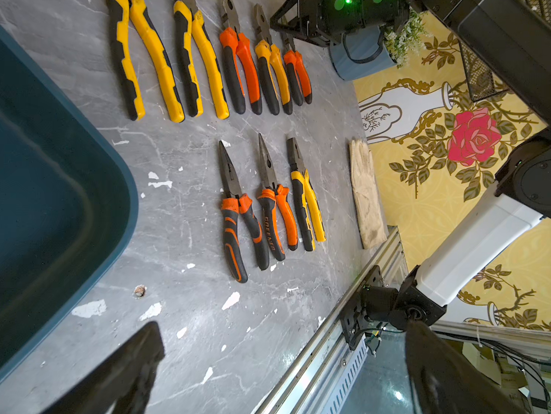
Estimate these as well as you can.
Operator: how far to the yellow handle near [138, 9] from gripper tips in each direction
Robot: 14.1 centimeters left / 12.9 centimeters up / 23.5 centimeters forward
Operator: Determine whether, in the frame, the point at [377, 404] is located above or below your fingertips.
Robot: below
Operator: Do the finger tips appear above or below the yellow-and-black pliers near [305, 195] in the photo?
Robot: below
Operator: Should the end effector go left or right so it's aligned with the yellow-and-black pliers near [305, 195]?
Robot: right
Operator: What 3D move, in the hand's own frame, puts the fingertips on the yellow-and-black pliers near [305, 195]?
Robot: 4.1 centimeters right / 10.4 centimeters down / 31.1 centimeters forward
